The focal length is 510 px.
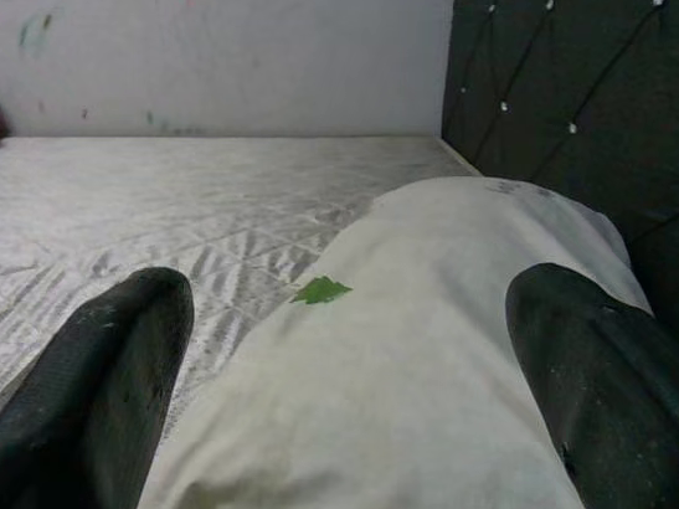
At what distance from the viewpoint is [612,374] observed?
0.070 m

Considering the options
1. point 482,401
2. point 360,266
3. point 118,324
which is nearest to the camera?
point 118,324

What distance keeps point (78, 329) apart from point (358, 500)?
0.240 m

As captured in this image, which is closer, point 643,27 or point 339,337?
point 339,337

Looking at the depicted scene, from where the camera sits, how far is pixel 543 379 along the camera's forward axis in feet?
0.297

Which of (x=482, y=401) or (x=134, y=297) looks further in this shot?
(x=482, y=401)

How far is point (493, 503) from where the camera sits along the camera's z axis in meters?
0.252

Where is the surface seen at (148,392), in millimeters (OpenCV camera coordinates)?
(-31, 22, 79)

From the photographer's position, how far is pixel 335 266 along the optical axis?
1.422 feet

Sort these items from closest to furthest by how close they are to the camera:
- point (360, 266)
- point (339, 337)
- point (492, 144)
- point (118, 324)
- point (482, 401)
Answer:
point (118, 324) → point (482, 401) → point (339, 337) → point (360, 266) → point (492, 144)

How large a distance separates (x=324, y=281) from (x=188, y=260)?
39.6 cm

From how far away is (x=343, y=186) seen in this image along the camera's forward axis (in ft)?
3.498

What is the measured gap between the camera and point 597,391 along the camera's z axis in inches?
2.90

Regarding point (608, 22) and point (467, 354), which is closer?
point (467, 354)

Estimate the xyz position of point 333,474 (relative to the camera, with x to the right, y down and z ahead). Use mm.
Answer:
(-4, 123, 278)

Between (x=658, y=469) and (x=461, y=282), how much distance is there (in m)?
0.315

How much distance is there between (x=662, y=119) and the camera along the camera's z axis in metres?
0.609

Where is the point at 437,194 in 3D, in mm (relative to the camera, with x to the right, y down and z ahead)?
(106, -65, 553)

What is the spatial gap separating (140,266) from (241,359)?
0.442m

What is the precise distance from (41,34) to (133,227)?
2.782ft

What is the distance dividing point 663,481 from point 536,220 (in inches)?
18.00

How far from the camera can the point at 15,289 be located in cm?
66.1

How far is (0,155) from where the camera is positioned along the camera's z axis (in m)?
1.229
